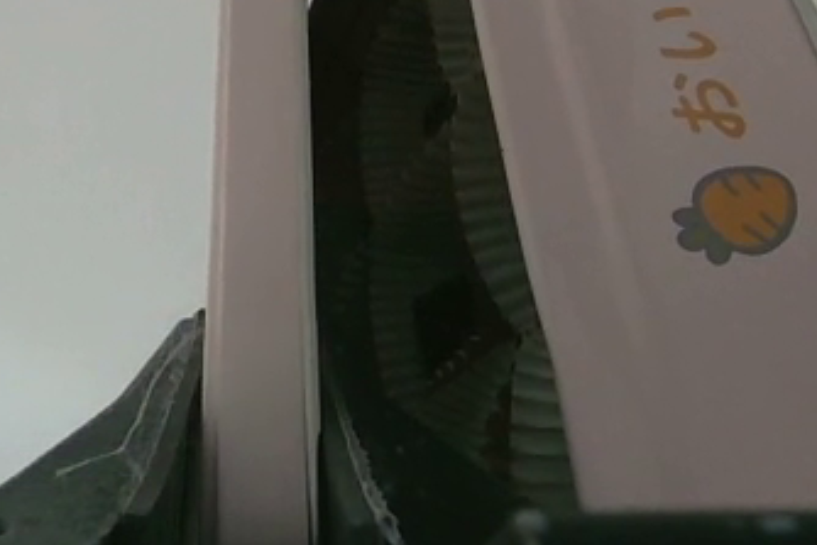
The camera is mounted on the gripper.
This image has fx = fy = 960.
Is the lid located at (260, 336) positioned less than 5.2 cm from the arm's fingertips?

Yes

